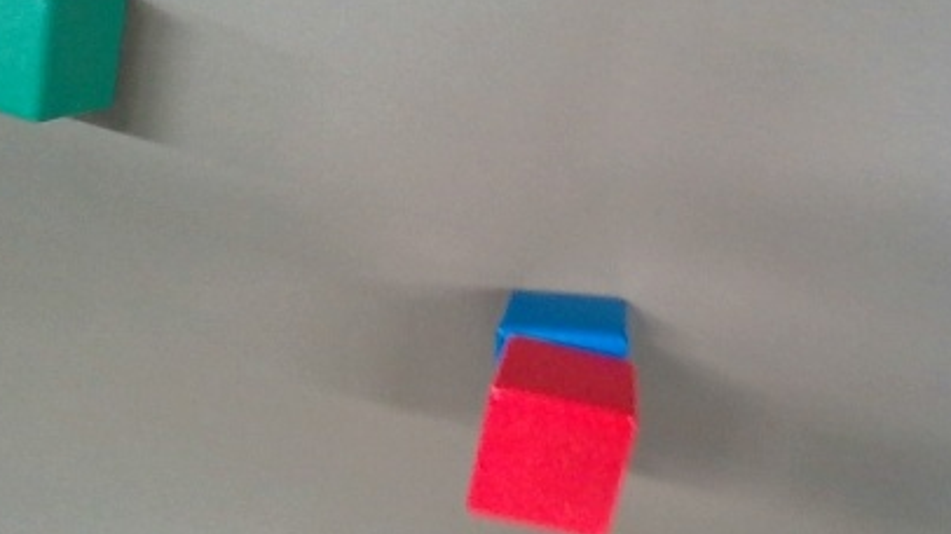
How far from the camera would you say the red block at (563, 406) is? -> 30.2 centimeters.
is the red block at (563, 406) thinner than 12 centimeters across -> Yes.
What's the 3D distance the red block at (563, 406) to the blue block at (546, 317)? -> 6.5 centimeters.
